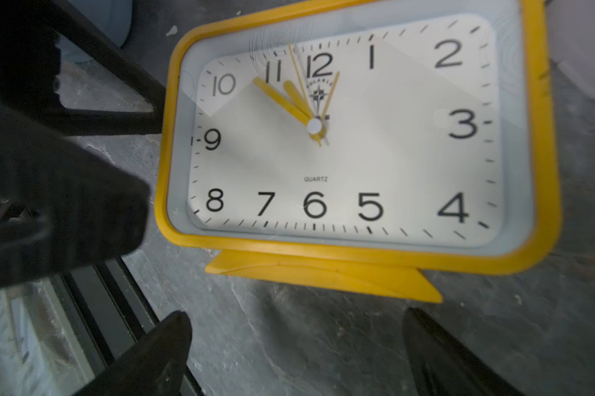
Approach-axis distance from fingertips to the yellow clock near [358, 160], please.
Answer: ~1.2 inches
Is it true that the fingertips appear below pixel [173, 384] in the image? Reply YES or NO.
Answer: NO
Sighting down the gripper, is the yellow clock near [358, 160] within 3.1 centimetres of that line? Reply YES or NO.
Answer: NO
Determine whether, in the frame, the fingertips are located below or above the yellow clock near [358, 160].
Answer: below
